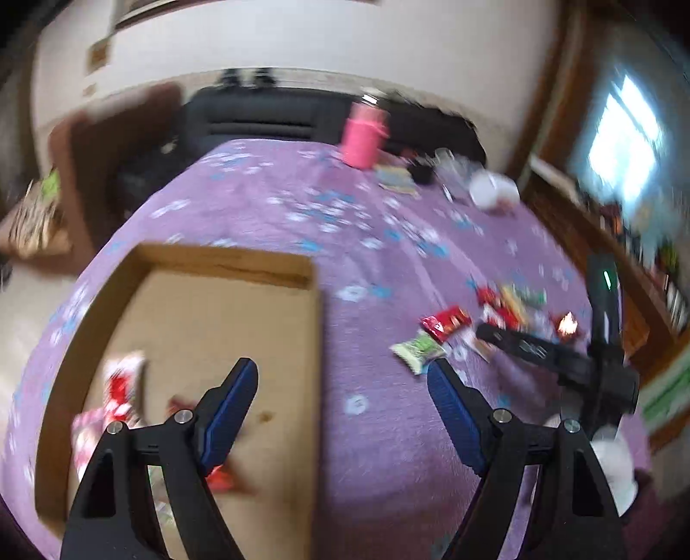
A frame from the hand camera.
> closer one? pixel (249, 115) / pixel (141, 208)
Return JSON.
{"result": "pixel (141, 208)"}
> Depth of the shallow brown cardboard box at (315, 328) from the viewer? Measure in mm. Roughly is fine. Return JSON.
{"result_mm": 214}
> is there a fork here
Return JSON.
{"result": false}
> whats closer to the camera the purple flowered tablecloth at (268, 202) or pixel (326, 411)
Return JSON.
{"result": "pixel (326, 411)"}
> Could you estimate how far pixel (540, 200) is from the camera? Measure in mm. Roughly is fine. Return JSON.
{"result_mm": 1078}
